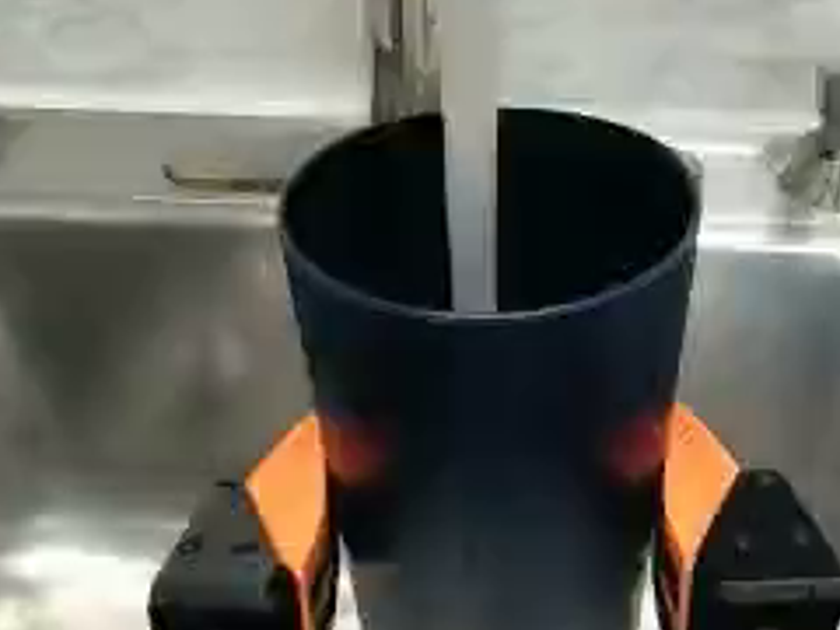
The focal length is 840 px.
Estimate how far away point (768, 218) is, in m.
0.37
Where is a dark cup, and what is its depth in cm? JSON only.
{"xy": [491, 439], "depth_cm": 12.5}
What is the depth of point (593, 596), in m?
0.15
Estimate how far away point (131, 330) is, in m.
0.41
